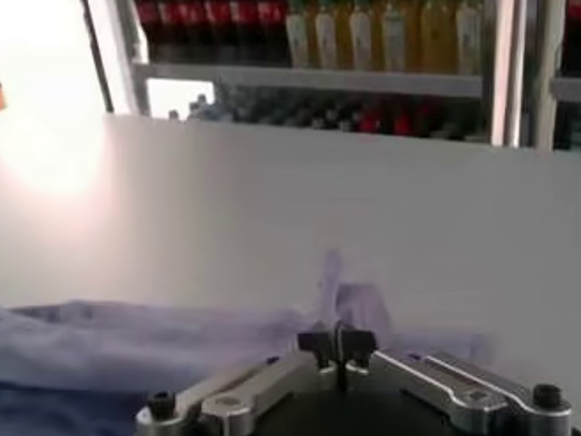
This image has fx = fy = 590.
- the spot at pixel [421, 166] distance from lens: 55.1 cm
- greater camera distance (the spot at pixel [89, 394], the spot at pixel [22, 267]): The spot at pixel [22, 267]
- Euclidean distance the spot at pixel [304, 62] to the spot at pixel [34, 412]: 103.2 cm
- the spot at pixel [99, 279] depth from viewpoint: 45.1 cm
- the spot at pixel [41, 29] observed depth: 256.6 cm
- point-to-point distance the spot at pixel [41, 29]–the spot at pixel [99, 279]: 246.5 cm
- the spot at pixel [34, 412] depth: 31.8 cm
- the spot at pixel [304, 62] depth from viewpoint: 124.0 cm
